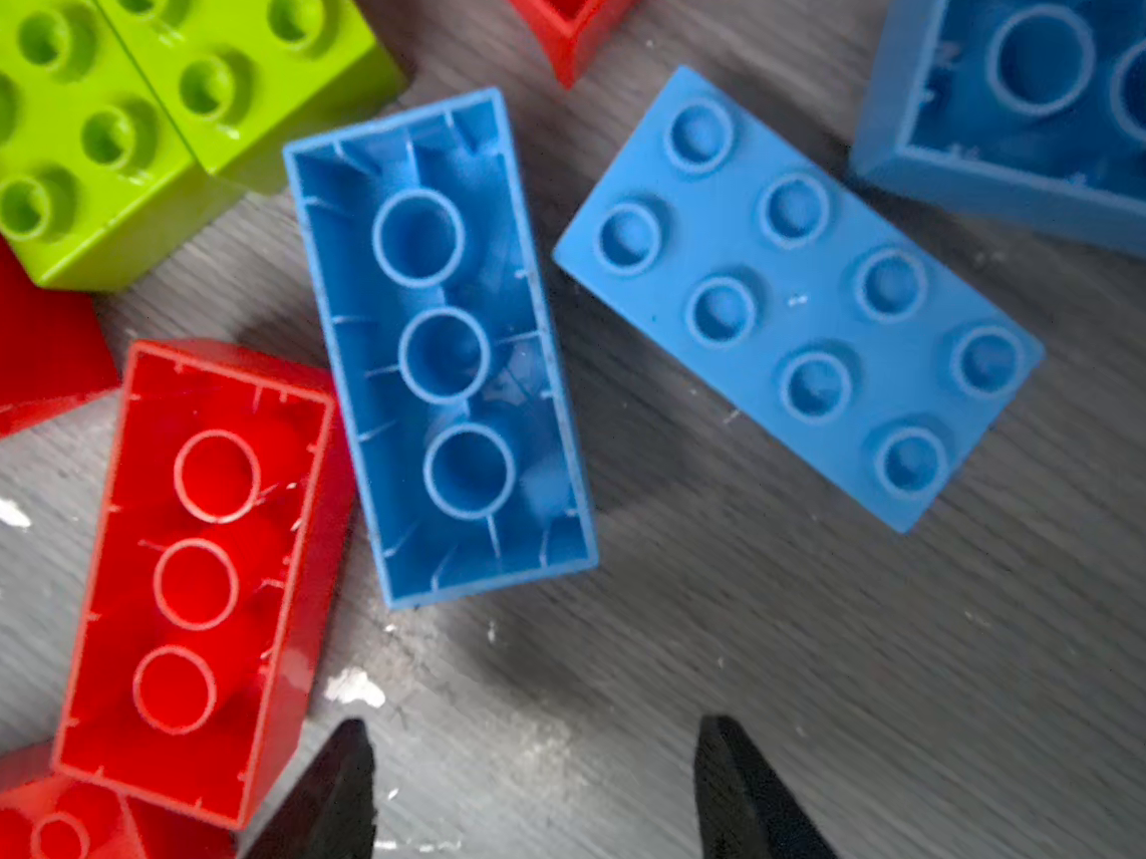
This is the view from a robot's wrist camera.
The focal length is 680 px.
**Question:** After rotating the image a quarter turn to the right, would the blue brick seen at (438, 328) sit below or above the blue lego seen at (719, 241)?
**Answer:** above

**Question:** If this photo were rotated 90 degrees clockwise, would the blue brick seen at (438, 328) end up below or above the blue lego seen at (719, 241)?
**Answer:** above

